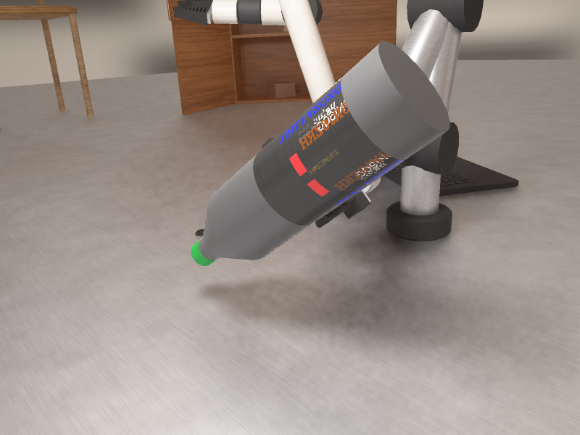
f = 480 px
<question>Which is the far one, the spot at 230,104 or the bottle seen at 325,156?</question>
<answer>The spot at 230,104</answer>
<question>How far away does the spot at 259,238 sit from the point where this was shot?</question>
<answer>47.0 centimetres</answer>
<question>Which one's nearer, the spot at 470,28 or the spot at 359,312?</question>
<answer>The spot at 359,312</answer>
